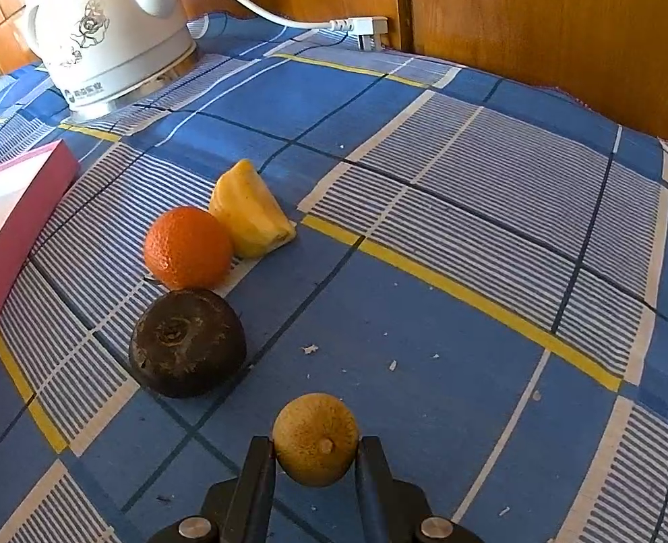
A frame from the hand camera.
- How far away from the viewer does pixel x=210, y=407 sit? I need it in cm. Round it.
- Depth: 15 cm.
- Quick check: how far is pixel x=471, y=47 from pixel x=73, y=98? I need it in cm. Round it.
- Around 37 cm, point to point.
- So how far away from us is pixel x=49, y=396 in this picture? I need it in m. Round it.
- Pixel x=49, y=396 sits about 0.15 m away.
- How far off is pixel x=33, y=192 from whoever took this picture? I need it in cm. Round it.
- About 22 cm from the camera.
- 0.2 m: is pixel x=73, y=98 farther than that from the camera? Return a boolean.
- true
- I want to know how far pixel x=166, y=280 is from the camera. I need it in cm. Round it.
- Estimated at 16 cm.
